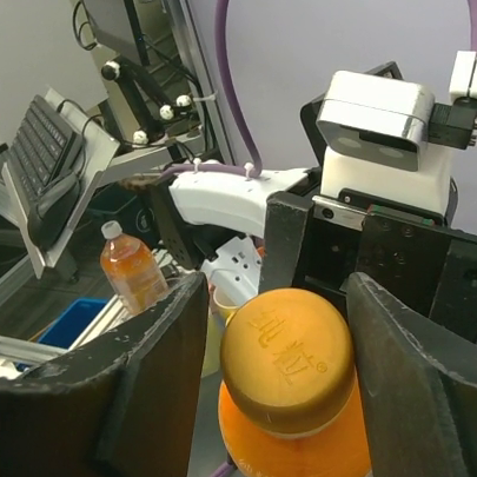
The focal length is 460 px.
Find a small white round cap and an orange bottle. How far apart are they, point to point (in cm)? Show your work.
Small white round cap: pixel (111, 229), depth ~ 80.1 cm
Orange bottle: pixel (128, 264), depth ~ 80.0 cm
Offset across the image ~ 6.9 cm
Depth offset = 80.1 - 80.0 = 0.1 cm
Distance = sqrt(offset across the image**2 + depth offset**2) = sqrt(6.9**2 + 0.1**2) = 6.9 cm
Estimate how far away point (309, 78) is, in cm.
66.7
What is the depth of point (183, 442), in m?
0.11
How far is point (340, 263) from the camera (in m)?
0.23
